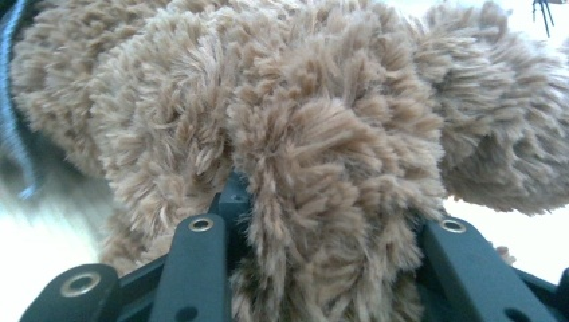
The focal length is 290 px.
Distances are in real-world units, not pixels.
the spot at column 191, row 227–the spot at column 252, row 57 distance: 5 cm
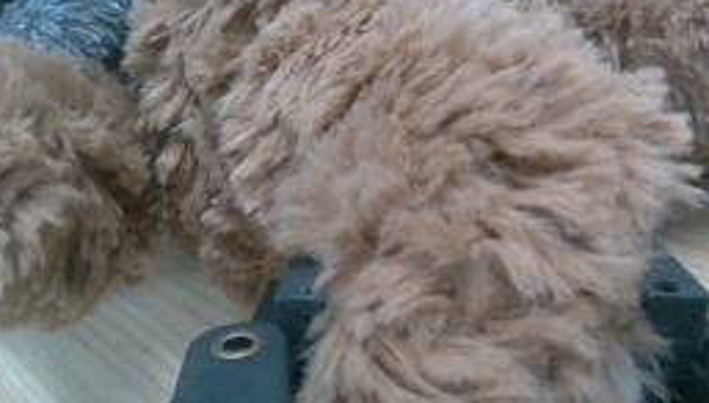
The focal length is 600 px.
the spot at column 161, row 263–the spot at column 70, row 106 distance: 10 cm
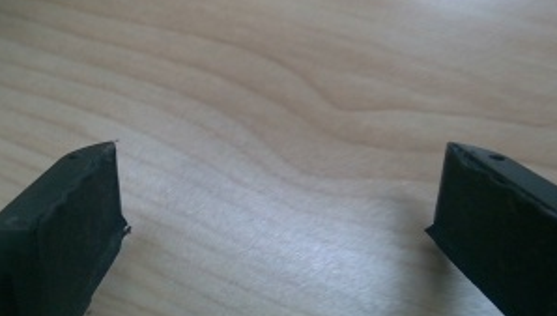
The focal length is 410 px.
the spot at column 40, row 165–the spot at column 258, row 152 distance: 6 cm
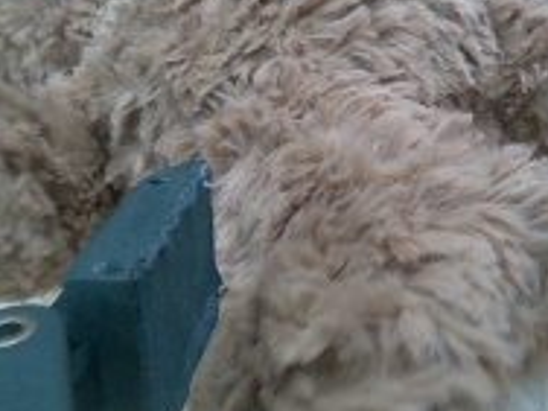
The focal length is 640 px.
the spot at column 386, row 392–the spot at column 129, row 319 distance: 3 cm
